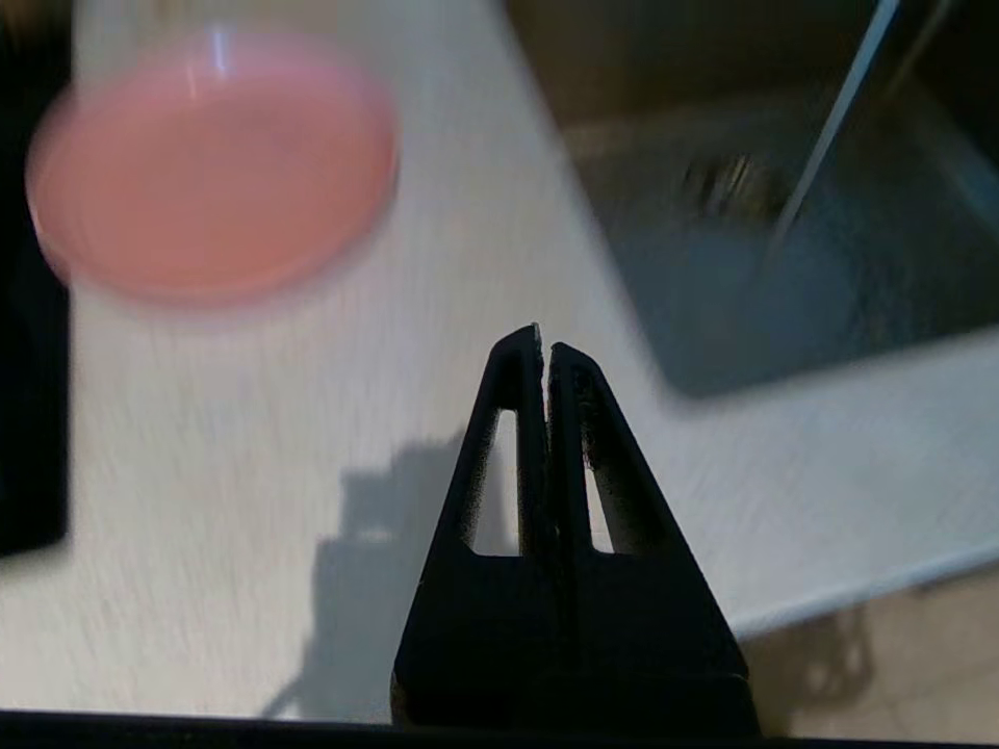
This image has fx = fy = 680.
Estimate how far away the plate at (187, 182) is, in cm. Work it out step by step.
Physical size ≈ 20.8 cm
Endpoints: (41, 241), (392, 102)
Size in pixels = sqrt((392 - 41)^2 + (241 - 102)^2) = 378 px
Depth = focal length * physical size / size in pixels = 680 * 20.8 / 378 = 37.4 cm
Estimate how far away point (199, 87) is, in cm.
42.4
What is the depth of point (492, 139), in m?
0.414
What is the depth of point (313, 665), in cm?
27.0
